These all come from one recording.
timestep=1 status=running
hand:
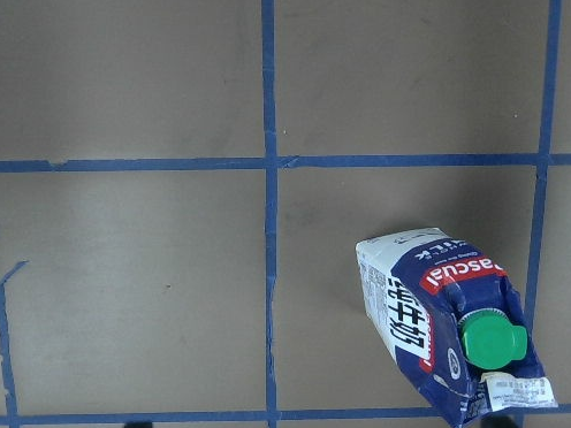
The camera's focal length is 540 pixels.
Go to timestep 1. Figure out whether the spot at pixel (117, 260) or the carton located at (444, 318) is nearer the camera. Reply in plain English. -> Depth-wise, of the carton located at (444, 318) and the spot at pixel (117, 260), the nearer is the carton located at (444, 318).
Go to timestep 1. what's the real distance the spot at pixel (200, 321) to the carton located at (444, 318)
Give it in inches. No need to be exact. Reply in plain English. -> As the crow flies, the spot at pixel (200, 321) to the carton located at (444, 318) is 10 inches.
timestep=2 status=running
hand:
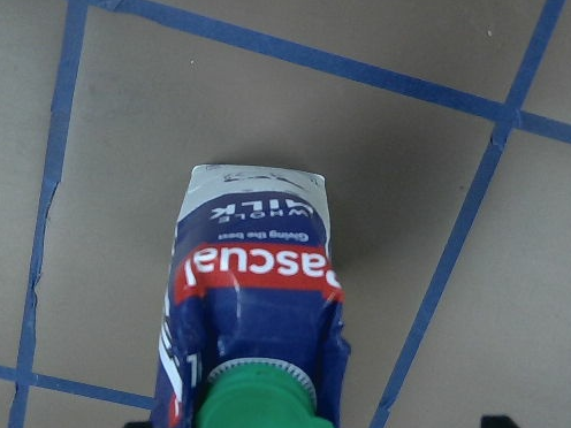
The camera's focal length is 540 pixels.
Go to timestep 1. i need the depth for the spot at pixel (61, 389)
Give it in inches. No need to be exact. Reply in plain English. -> Looking through the camera, the spot at pixel (61, 389) is about 19 inches away.
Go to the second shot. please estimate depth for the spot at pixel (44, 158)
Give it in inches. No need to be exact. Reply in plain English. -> The distance from the camera to the spot at pixel (44, 158) is 12 inches.
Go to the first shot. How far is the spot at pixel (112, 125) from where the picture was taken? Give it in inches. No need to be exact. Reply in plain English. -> Seen from the camera, the spot at pixel (112, 125) lies at a depth of 18 inches.
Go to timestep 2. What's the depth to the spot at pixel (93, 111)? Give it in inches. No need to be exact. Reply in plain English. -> The distance between the lens and the spot at pixel (93, 111) is 11 inches.
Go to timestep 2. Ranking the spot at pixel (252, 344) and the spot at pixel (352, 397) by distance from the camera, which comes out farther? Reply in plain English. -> For the spot at pixel (252, 344) versus the spot at pixel (352, 397), the deeper object is the spot at pixel (352, 397).
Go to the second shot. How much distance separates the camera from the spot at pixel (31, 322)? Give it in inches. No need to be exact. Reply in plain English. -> The spot at pixel (31, 322) appears at a camera distance of 13 inches.
